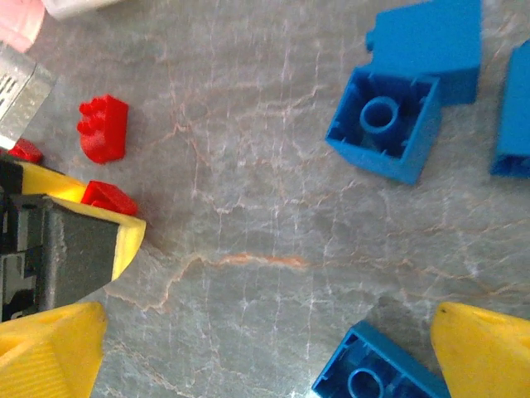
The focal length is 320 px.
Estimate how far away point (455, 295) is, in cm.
13.2
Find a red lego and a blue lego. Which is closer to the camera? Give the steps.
Red lego: pixel (102, 128), depth ≈ 24.5 cm
Blue lego: pixel (512, 152), depth ≈ 10.5 cm
Depths: 10.5 < 24.5
Answer: blue lego
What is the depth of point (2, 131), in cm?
14.0
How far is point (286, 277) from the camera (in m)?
0.171
